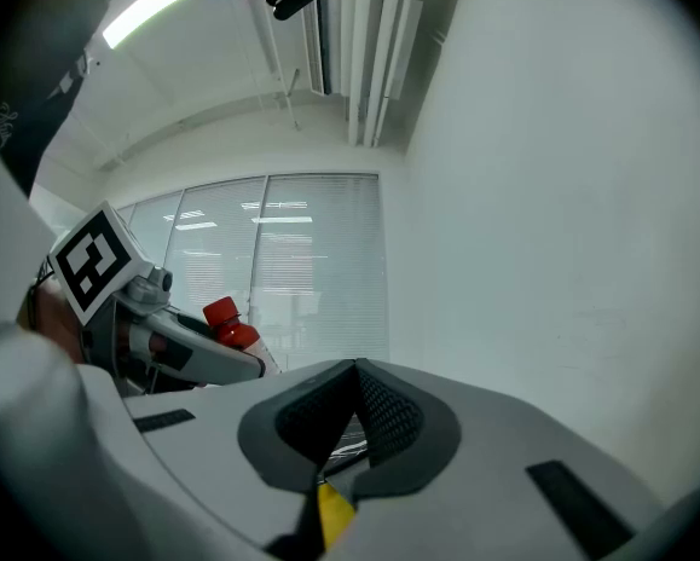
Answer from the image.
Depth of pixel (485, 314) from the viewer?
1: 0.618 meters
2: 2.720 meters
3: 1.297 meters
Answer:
1
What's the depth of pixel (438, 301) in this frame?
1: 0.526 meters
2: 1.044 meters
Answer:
2
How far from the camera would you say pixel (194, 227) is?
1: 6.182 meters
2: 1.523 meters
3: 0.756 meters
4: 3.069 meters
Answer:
2
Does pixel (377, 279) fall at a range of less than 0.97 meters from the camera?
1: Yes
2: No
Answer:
2
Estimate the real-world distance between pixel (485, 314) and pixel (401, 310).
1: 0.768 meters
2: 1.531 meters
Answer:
1
